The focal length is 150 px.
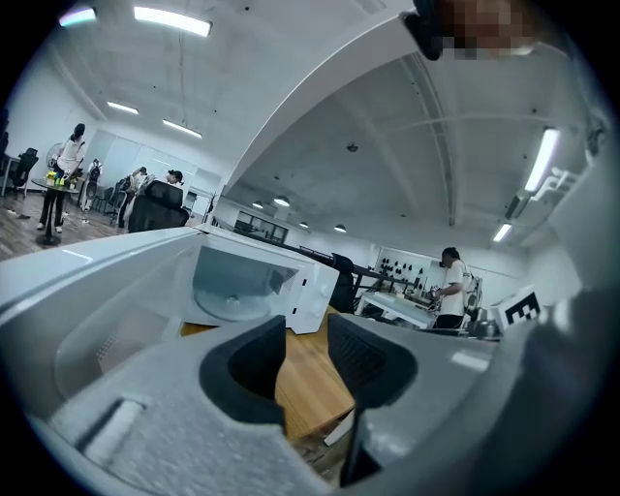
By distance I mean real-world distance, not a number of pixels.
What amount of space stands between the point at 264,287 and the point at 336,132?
3.005 meters

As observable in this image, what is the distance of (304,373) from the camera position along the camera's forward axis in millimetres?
288

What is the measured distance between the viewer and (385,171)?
9.750 ft

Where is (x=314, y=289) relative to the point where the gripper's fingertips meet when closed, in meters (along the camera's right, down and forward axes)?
(0.007, 0.082, 0.332)

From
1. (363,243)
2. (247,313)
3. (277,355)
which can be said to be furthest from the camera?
(363,243)

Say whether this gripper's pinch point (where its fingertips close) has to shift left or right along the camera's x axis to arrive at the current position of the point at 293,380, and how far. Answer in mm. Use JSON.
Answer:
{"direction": "left", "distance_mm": 45}

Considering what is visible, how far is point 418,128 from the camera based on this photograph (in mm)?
1606

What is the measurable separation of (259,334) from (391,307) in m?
1.614

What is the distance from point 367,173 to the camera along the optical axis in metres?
3.243

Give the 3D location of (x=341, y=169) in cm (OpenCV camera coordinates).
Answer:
(80.0, -192.0, 336.4)

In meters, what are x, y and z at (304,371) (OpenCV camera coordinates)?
(-0.012, 0.312, 0.295)

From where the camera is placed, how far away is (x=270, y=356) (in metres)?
0.072

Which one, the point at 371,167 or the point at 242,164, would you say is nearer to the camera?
the point at 242,164

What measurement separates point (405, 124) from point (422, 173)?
53.81 inches

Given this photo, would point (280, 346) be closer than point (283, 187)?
Yes

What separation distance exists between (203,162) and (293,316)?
5.200 meters

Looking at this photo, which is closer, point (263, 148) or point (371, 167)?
point (263, 148)

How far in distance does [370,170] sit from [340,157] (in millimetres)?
795

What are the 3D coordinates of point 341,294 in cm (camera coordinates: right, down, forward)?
(28.3, 42.9, 124.0)

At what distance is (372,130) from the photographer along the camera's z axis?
2065mm

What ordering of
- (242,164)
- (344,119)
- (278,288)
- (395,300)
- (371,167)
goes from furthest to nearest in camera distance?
1. (371,167)
2. (242,164)
3. (344,119)
4. (395,300)
5. (278,288)

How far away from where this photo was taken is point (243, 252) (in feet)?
1.104

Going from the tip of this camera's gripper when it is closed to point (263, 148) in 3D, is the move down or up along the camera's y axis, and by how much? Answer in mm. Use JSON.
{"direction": "up", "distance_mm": 1401}

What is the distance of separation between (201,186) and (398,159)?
534.9cm

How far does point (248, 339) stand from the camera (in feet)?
0.198

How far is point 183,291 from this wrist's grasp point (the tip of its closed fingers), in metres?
0.303

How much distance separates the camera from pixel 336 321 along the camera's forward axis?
90mm
